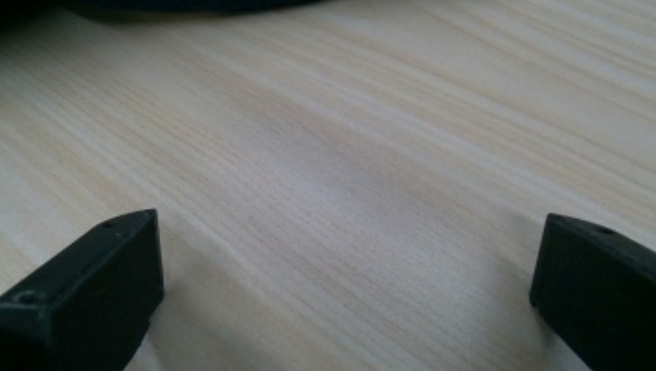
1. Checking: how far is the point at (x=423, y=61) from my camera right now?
about 0.14 meters
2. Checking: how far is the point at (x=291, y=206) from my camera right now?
about 0.11 meters
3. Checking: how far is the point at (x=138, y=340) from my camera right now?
about 0.07 meters
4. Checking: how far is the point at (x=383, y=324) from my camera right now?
about 0.10 meters
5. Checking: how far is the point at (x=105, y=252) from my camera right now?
about 0.06 meters
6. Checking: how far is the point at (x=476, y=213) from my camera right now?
about 0.11 meters
